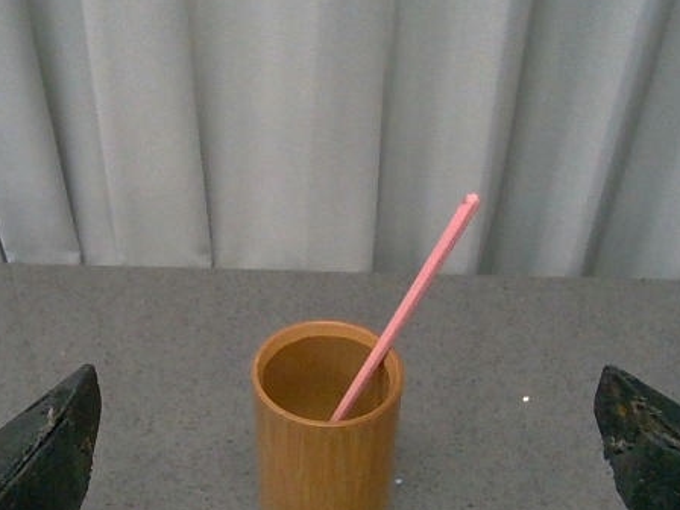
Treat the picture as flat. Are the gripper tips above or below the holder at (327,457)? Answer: above
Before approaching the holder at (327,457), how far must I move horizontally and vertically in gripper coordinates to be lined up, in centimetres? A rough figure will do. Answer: right 1cm; down 17cm
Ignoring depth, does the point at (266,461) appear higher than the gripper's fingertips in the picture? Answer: no
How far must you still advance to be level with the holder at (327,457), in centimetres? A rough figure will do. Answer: about 13cm
